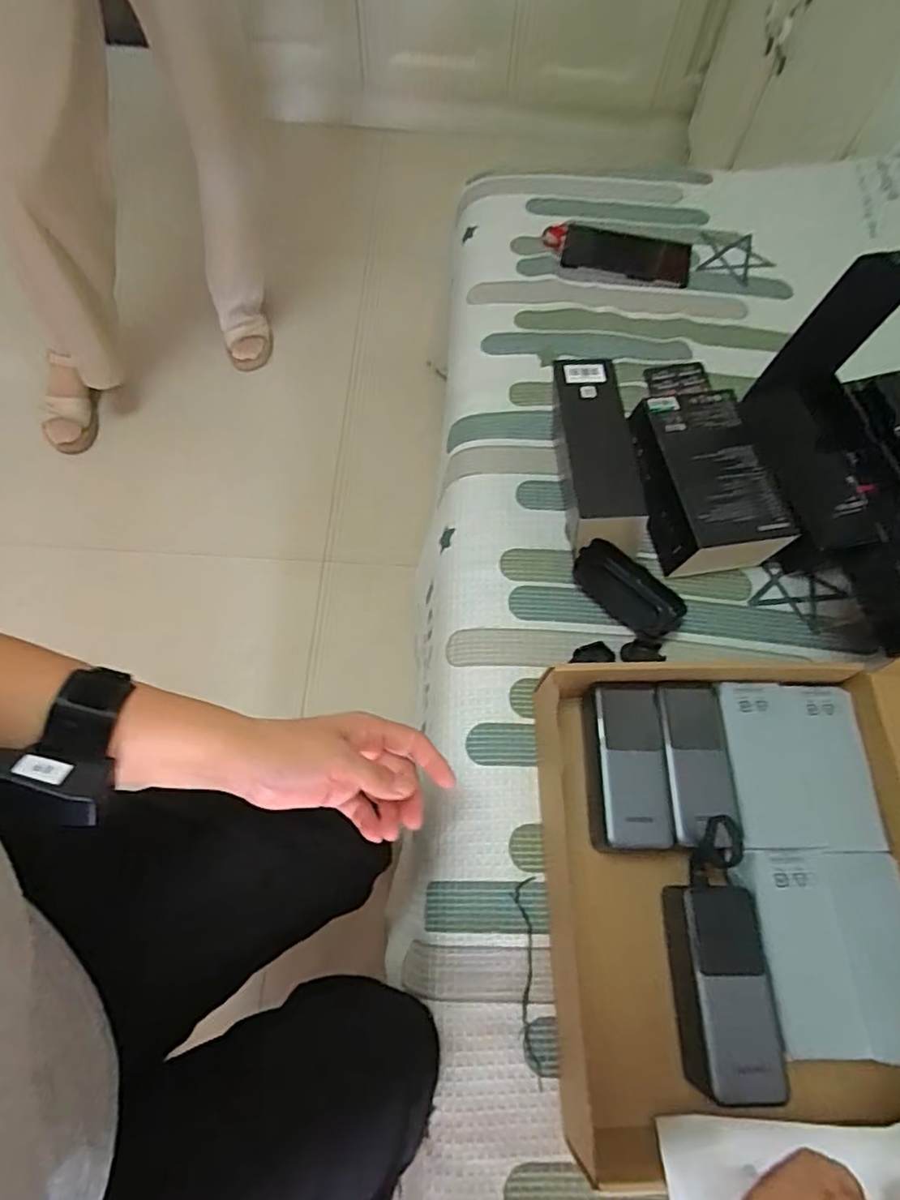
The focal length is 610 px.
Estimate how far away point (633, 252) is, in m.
0.80
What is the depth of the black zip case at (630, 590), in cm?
59.6
